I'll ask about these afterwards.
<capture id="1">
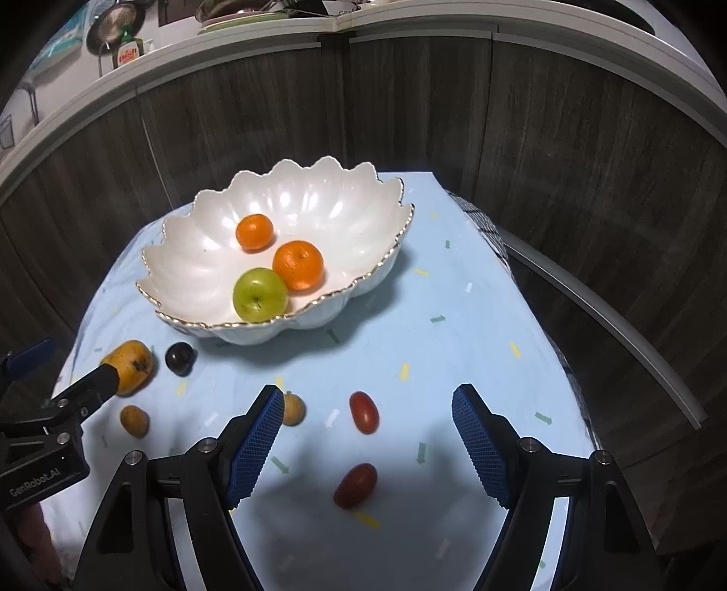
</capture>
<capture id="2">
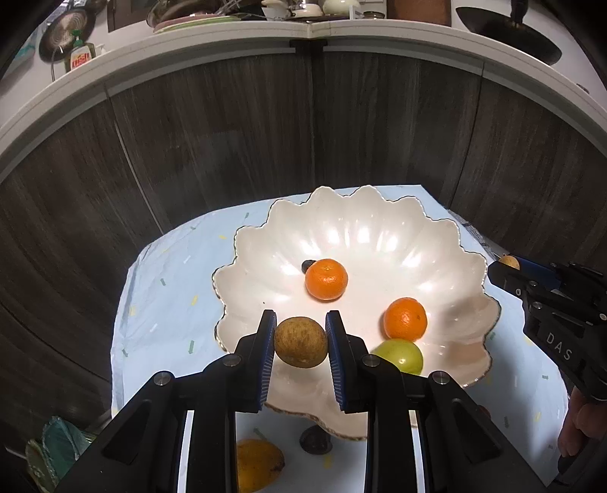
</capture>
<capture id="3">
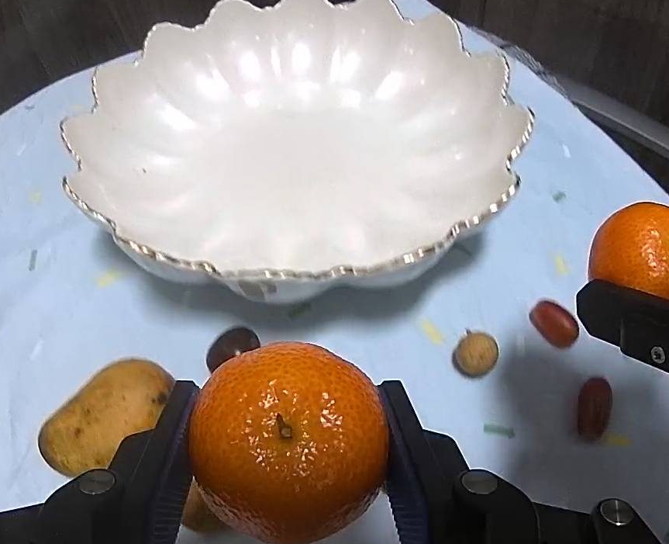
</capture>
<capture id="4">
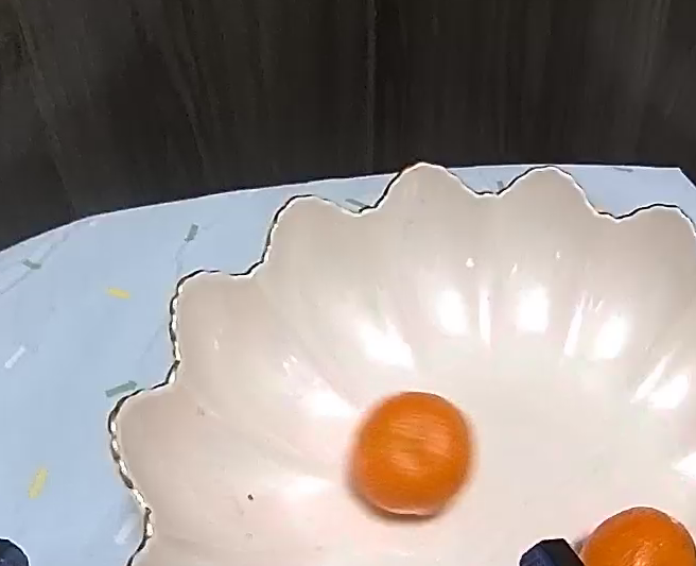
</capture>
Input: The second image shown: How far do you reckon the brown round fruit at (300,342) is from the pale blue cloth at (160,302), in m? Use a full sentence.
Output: The distance of the brown round fruit at (300,342) from the pale blue cloth at (160,302) is about 0.244 meters.
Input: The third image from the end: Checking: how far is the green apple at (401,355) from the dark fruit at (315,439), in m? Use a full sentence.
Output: A straight line from the green apple at (401,355) to the dark fruit at (315,439) would be 0.100 meters long.
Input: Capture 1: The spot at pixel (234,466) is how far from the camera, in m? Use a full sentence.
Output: The camera is separated from the spot at pixel (234,466) by 0.065 meters.
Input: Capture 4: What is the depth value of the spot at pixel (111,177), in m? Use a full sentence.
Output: The distance between the lens and the spot at pixel (111,177) is 0.458 meters.
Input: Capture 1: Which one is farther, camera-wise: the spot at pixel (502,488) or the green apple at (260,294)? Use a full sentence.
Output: Comparing how far the spot at pixel (502,488) and the green apple at (260,294) are from the camera, the farther is the green apple at (260,294).
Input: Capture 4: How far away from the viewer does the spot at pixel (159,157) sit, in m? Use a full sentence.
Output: The photo places the spot at pixel (159,157) at a depth of 0.485 meters.
